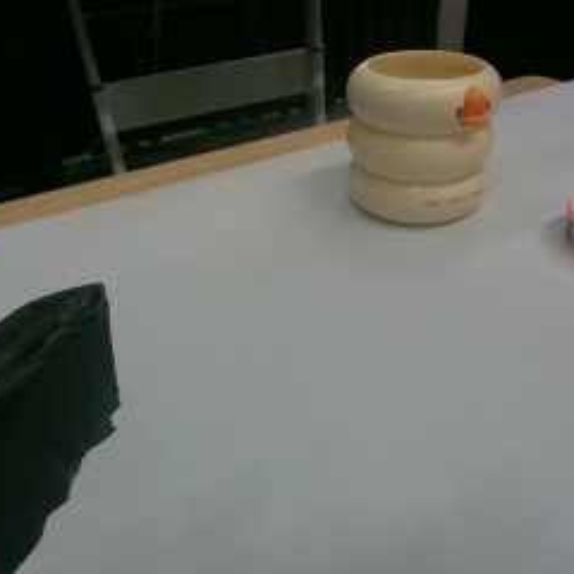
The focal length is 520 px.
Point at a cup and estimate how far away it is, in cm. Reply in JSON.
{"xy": [424, 94], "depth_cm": 31.4}
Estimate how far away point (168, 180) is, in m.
0.495
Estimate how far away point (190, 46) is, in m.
1.883
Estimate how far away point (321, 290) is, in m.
0.313
